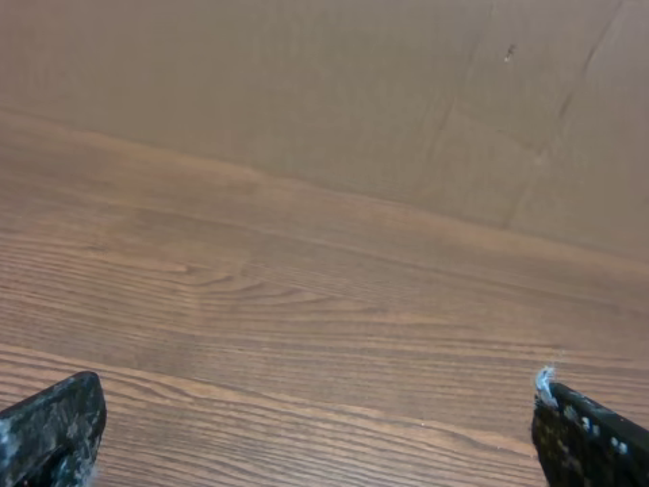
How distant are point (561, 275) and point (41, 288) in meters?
0.570

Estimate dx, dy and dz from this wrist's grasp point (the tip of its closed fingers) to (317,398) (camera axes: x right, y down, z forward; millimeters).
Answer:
(-5, 73, 209)

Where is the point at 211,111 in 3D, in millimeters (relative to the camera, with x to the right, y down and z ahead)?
(-149, -174, 580)

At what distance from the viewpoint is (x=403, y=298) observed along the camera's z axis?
0.432 meters

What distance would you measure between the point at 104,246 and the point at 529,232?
1.872ft

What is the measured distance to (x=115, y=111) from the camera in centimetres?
58.2

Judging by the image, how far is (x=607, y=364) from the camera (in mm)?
420

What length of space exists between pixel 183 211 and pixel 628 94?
0.572 m

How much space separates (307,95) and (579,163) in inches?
15.19

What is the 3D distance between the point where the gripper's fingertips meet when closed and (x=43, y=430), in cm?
5.2

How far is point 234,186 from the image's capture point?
55.5 centimetres

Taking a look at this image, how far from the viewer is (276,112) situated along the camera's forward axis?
1.901ft

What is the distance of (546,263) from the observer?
0.584m

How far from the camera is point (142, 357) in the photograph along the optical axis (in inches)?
11.72

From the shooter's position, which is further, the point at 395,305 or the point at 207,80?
the point at 207,80

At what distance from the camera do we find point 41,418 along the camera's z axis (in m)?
0.074

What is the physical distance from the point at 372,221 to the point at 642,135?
387 millimetres

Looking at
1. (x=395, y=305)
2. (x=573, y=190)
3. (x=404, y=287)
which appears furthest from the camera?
(x=573, y=190)

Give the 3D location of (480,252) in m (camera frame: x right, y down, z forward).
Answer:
(0.199, 0.011, 0.559)

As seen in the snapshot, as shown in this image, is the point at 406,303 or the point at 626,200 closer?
the point at 406,303

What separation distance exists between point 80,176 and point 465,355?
17.33 inches

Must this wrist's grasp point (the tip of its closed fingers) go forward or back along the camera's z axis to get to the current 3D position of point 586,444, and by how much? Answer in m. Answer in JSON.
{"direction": "back", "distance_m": 0.018}

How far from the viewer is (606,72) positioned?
21.58 inches

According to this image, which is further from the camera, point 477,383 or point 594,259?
point 594,259

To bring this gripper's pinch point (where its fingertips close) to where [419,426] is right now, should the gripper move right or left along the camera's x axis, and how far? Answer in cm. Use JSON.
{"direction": "right", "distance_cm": 6.7}

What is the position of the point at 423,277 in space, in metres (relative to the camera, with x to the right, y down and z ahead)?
(0.107, 0.037, 0.474)

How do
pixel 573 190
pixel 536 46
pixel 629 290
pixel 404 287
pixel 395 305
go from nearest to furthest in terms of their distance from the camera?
pixel 395 305 → pixel 404 287 → pixel 536 46 → pixel 629 290 → pixel 573 190
